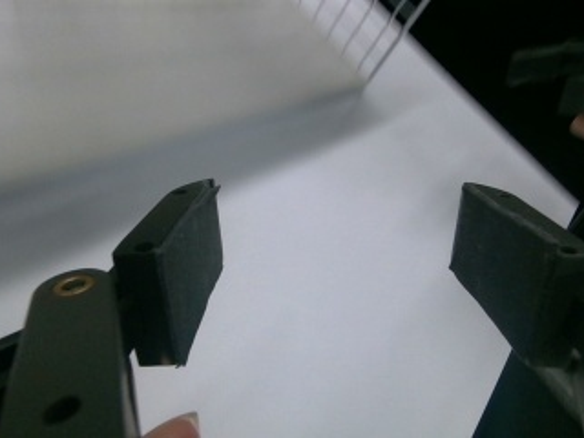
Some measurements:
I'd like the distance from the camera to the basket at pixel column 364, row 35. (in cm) 46.6
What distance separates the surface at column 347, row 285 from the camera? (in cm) 25.9
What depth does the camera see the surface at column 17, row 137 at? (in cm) 20.6
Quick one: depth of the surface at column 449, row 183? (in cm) 37.9
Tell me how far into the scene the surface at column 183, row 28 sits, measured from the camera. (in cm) 31.9
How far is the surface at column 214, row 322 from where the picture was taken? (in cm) 20.9
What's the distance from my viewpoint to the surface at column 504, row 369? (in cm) 27.5
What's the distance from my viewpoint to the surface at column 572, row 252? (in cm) 7.2
